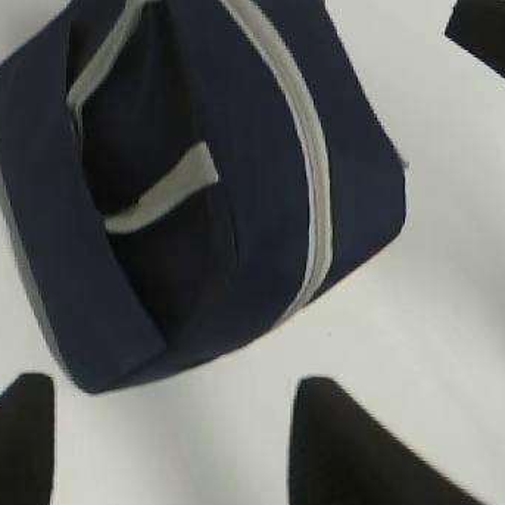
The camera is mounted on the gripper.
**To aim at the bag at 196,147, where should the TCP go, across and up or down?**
The alignment correction needed for the bag at 196,147 in the end effector's frame is 0.010 meters to the right and 0.000 meters up.

